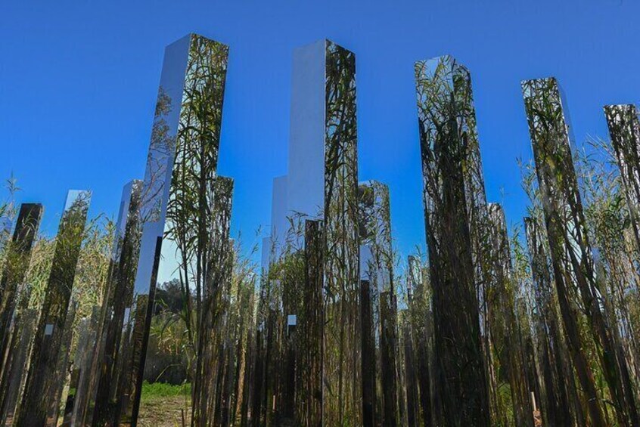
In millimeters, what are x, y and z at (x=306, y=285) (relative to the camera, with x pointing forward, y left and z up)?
(1797, 58, -296)

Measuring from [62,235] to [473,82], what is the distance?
3526 mm

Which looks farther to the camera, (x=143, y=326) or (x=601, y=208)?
(x=601, y=208)

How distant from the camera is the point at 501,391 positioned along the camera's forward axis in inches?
74.9

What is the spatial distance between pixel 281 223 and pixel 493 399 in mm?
1178

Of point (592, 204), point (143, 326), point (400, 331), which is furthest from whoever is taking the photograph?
point (400, 331)

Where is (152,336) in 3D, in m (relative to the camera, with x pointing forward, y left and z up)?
(1.56, 0.60, -0.44)

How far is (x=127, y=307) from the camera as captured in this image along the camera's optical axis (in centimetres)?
161

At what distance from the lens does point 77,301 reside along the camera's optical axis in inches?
146

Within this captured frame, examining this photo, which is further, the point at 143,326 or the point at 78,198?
the point at 78,198

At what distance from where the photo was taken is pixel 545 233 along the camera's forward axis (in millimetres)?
2072

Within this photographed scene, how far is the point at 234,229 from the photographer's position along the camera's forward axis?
3.33 meters

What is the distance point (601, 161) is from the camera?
322 cm

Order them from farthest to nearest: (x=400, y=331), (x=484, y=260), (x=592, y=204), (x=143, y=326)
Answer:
(x=400, y=331) > (x=592, y=204) > (x=484, y=260) > (x=143, y=326)

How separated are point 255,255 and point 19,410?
212 centimetres

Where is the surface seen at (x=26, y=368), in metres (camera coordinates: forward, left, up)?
(3.63, 2.45, -1.29)

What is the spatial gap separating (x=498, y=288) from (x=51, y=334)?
135 inches

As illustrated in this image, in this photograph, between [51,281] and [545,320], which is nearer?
[545,320]

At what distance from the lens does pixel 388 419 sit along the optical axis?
9.06 ft

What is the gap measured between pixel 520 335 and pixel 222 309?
166 cm

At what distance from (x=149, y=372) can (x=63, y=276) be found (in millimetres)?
2661

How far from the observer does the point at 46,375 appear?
344cm

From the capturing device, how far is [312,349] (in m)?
1.72
